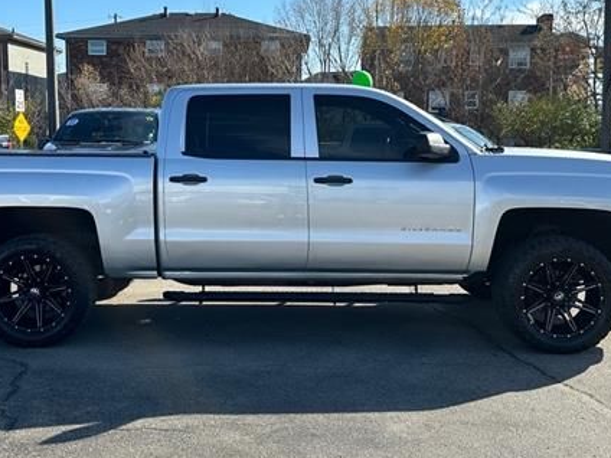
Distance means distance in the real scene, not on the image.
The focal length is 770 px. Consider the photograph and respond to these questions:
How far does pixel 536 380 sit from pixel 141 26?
45.0m

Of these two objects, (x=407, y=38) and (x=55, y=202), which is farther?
(x=407, y=38)

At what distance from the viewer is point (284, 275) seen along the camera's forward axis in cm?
577

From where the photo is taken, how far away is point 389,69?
111 feet

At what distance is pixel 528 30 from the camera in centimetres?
4446

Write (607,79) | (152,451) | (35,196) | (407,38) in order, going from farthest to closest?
1. (407,38)
2. (607,79)
3. (35,196)
4. (152,451)

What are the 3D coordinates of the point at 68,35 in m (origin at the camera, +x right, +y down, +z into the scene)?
(-14.68, -12.01, 46.27)

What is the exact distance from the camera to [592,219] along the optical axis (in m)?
5.86

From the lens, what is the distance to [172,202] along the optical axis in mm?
5617

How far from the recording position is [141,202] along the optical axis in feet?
18.4

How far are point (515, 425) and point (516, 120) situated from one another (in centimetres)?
2039

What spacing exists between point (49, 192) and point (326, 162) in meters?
2.06

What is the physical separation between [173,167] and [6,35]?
45877 millimetres

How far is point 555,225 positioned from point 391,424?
231cm

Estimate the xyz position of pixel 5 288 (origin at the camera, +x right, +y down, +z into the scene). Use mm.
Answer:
(-2289, 457, 5748)

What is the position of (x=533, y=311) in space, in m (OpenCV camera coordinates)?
(1.67, 0.60, 5.76)

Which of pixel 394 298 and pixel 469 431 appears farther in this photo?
pixel 394 298

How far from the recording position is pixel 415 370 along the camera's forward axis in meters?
5.39

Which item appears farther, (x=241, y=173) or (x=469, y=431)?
(x=241, y=173)

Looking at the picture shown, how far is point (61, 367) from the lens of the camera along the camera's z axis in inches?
210

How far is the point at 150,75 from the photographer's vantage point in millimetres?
34262

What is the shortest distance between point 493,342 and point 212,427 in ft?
8.79

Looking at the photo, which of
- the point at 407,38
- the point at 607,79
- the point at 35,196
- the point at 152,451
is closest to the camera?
the point at 152,451
